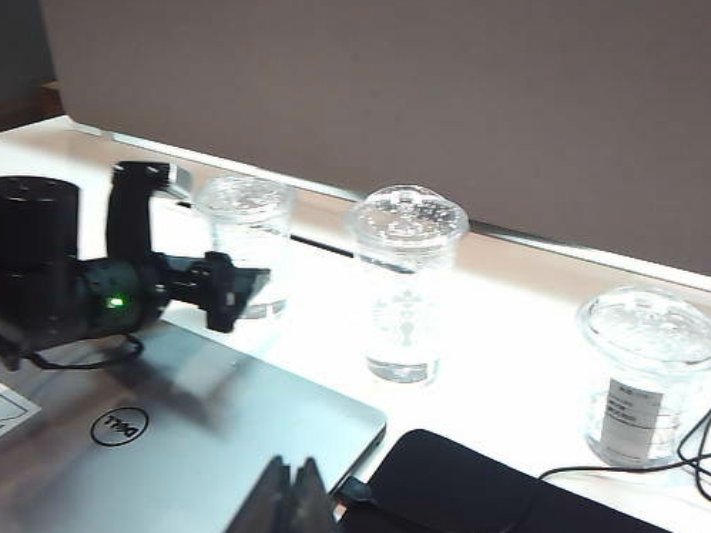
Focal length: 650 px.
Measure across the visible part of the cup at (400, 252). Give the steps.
Real size ≈ 16.1 cm
Opposite edges: (375, 374), (415, 186)
Size in the image = sqrt((415 - 375)^2 + (374 - 186)^2) = 192 px
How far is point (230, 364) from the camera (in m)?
0.545
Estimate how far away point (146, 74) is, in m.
1.030
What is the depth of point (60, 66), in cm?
114.6
